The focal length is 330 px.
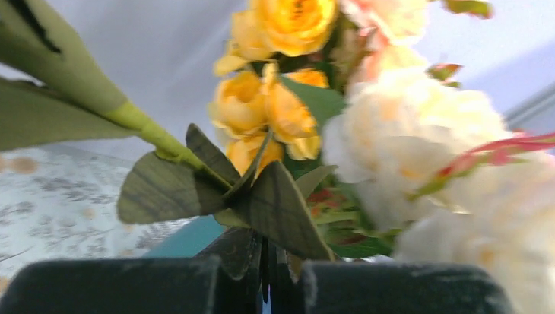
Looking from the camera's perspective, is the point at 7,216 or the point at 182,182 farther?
the point at 7,216

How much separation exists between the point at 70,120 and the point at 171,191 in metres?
0.03

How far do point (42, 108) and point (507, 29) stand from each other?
68.6cm

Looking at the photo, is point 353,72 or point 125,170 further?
point 125,170

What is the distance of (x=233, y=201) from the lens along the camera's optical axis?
10.4cm

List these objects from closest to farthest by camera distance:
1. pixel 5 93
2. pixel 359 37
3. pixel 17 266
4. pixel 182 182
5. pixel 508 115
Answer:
pixel 5 93, pixel 182 182, pixel 359 37, pixel 17 266, pixel 508 115

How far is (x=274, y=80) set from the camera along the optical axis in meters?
0.22

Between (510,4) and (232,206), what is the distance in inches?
24.06

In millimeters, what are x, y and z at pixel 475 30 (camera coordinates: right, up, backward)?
(324, 207, -534)

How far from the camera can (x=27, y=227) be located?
40.3cm

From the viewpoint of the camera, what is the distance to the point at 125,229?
48.6cm

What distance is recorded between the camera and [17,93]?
0.204 ft

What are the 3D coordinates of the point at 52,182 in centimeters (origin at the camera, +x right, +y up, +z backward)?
(-31.8, -3.7, -45.6)

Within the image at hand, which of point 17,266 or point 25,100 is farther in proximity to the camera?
point 17,266

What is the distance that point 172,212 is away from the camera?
0.284 ft

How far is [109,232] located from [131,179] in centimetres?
44.1

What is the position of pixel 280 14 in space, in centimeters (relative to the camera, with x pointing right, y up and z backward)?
(0.1, 8.1, -18.5)

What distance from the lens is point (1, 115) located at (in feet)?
0.20

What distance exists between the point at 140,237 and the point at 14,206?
0.534 ft

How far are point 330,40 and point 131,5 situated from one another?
27.5cm

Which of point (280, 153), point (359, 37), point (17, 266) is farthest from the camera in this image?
point (17, 266)

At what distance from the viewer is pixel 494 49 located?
58.3cm

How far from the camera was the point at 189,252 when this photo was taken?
1.156 feet
